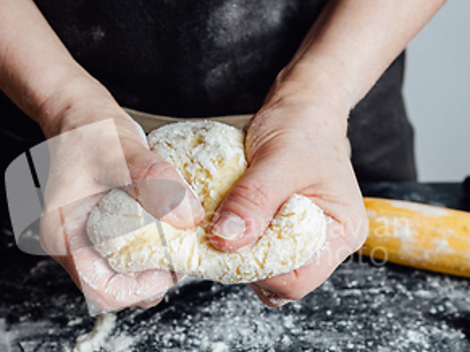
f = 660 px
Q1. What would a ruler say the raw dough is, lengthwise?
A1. 6.7 inches.

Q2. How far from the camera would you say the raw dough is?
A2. 19.7 inches.

